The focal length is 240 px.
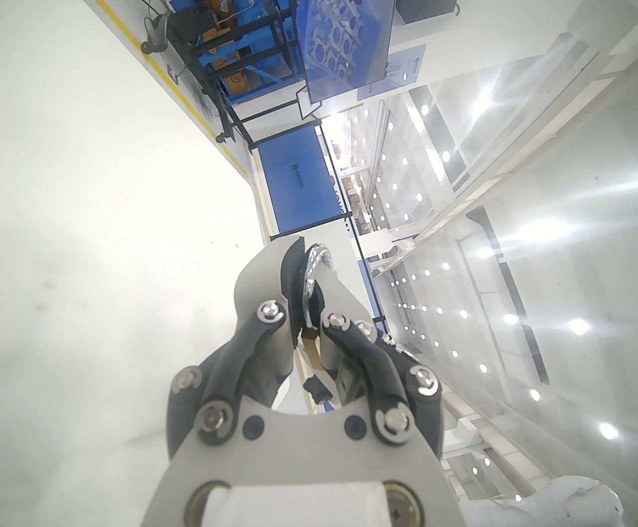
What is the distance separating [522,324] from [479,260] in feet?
5.403

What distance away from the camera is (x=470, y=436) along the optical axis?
545.2 centimetres

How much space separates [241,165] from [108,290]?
10.641 feet

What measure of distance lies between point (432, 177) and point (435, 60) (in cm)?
365.5

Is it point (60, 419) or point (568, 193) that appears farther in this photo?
point (568, 193)

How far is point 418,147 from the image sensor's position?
6103 millimetres

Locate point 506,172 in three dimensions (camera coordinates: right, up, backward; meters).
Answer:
(4.295, 1.982, -4.972)

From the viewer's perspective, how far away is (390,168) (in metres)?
7.425

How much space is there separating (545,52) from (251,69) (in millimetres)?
4449

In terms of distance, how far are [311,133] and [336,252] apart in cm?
185.5

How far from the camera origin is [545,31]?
9.283ft

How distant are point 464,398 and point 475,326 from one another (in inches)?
89.87

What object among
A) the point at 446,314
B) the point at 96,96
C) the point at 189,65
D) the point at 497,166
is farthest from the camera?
the point at 446,314

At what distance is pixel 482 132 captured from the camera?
506.4 cm

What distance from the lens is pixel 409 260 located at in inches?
333.41

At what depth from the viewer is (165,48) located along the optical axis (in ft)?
4.918

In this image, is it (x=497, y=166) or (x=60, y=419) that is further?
(x=497, y=166)

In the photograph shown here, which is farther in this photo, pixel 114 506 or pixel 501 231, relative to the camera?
pixel 501 231

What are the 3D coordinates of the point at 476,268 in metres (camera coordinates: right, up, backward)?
(4.111, -0.119, -5.728)

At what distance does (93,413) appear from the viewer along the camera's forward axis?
0.537ft

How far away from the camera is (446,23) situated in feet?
8.744

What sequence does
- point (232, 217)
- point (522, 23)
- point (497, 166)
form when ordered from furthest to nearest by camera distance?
point (497, 166)
point (522, 23)
point (232, 217)

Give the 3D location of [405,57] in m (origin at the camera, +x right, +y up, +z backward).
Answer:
(1.223, 2.617, -2.882)
